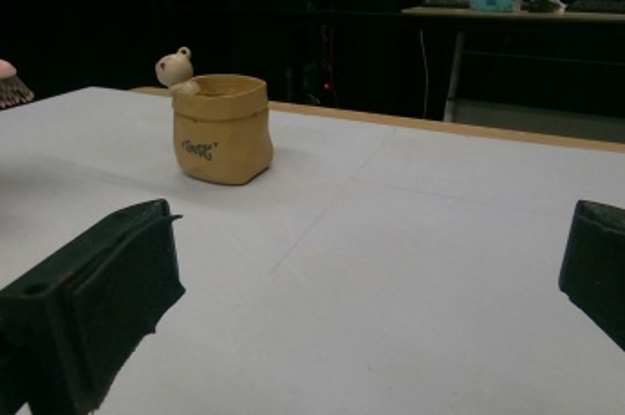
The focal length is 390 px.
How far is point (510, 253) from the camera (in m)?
0.25
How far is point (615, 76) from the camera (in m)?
1.44
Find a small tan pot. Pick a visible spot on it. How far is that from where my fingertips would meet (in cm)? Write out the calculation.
Where the fingertips would meet: pixel (366, 224), depth ~ 11.2 cm
Small tan pot: pixel (223, 143), depth ~ 31.0 cm
Ahead = object depth - fingertip depth = 31.0 - 11.2 = 19.8 cm
Right of the fingertips ~ -9.8 cm
Down from the fingertips ~ -5.3 cm
Total distance = sqrt(ahead**2 + right**2 + down**2) = sqrt(19.8**2 + (-9.8)**2 + (-5.3)**2) = 22.7 cm
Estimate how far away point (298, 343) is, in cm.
19.0
